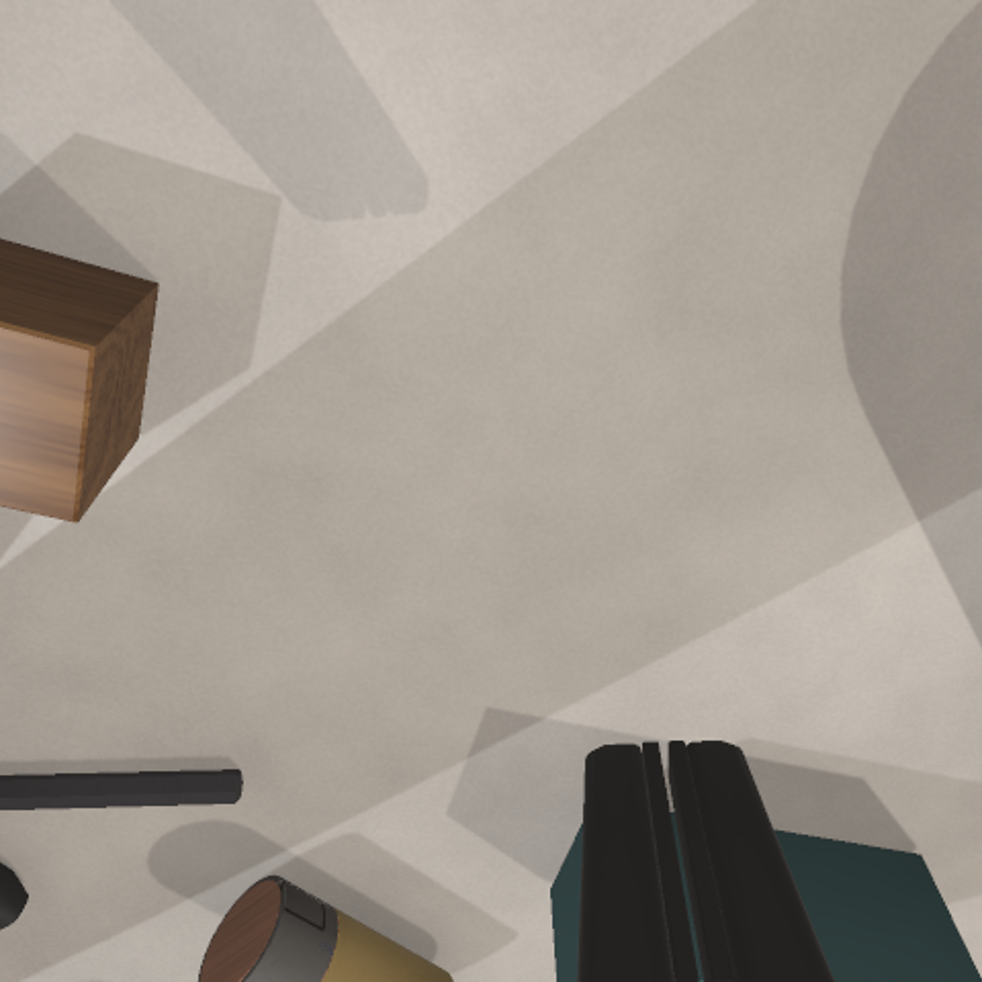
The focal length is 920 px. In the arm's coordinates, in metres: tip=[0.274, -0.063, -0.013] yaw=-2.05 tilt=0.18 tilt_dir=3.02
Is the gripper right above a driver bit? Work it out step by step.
Driver bit: at (103, 790)
Going straight down, the gripper lands at: (603, 488)
Error right in the picture: about -0.098 m
Error up in the picture: about -0.057 m
Picture right, in the arm's axes = (cos(yaw), sin(yaw)) = (cos(-2.05), sin(-2.05)) = (-0.461, -0.887)
Picture up, in the arm's axes = (-sin(yaw), cos(yaw)) = (0.887, -0.461)
Move = error right * picture right + error up * picture up = -0.098 * (-0.461, -0.887) + (-0.057) * (0.887, -0.461) = (-0.005, 0.113) m
Goal = tip + move = (0.274, -0.063) + (-0.005, 0.113) = (0.269, 0.050) m
Length of the move = sqrt((-0.005)^2 + 0.113^2) = 0.113 m
Lined up (within 0.02 m)? 0.113 >= 0.02, so no
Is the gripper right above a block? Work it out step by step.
Block: at (33, 373)
Going straight down, the gripper lands at: (603, 488)
Error right in the picture: about -0.073 m
Error up in the picture: about 0.036 m
Picture right, in the arm's axes = (cos(yaw), sin(yaw)) = (cos(-2.05), sin(-2.05)) = (-0.461, -0.887)
Picture up, in the arm's axes = (-sin(yaw), cos(yaw)) = (0.887, -0.461)
Move = error right * picture right + error up * picture up = -0.073 * (-0.461, -0.887) + 0.036 * (0.887, -0.461) = (0.066, 0.048) m
Goal = tip + move = (0.274, -0.063) + (0.066, 0.048) = (0.340, -0.015) m
Length of the move = sqrt(0.066^2 + 0.048^2) = 0.082 m
Lined up (within 0.02 m)? 0.082 >= 0.02, so no
